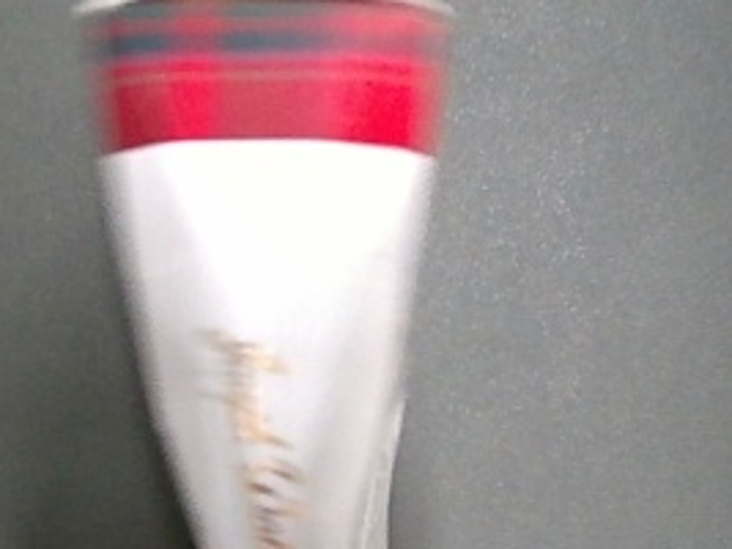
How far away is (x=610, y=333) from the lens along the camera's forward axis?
236mm

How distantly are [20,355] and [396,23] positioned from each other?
13.2 centimetres

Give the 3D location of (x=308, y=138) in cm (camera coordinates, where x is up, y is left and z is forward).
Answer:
(1.6, 0.7, 12.9)

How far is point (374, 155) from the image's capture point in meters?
0.133

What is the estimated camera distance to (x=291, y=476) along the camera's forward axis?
0.129 meters

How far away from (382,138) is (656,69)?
4.89 inches

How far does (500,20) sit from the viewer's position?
0.235 meters

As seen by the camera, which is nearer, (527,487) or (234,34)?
(234,34)

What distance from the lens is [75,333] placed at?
229 mm

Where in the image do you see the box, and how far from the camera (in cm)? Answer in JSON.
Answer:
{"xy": [267, 407], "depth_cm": 12.8}

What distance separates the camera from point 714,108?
238mm

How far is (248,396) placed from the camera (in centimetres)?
12.8

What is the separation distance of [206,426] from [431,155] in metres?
0.119

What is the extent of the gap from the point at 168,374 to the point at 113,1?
124 millimetres

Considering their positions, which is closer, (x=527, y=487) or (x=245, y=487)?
(x=245, y=487)

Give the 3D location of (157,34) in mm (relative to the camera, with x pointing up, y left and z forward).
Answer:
(29, 25, 132)

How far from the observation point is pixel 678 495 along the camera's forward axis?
9.33 inches
